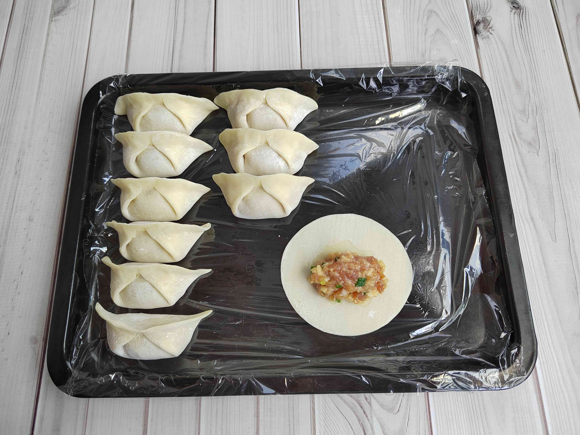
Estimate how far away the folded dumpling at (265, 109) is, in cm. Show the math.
Edge pixels: (215, 104), (317, 104)
Actual size ≈ 9.2 cm
Size in pixels = 317 − 215 = 102 px
Focal length ≈ 390 px
Depth = focal length × actual size / size in pixels = 390 × 9.2 / 102 = 35.2 cm
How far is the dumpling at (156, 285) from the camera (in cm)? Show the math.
Edge pixels: (102, 259), (209, 272)
Actual size ≈ 8.6 cm
Size in pixels = √((209 − 102)² + (272 − 259)²) = 108 px
Depth = focal length × actual size / size in pixels = 390 × 8.6 / 108 = 31.1 cm
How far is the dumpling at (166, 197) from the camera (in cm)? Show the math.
Edge pixels: (118, 187), (210, 189)
Actual size ≈ 7.8 cm
Size in pixels = √((210 − 118)² + (189 − 187)²) = 92 px
Depth = focal length × actual size / size in pixels = 390 × 7.8 / 92 = 33.1 cm
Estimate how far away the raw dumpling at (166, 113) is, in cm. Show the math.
Edge pixels: (116, 101), (218, 108)
Actual size ≈ 9.3 cm
Size in pixels = √((218 − 116)² + (108 − 101)²) = 102 px
Depth = focal length × actual size / size in pixels = 390 × 9.3 / 102 = 35.6 cm
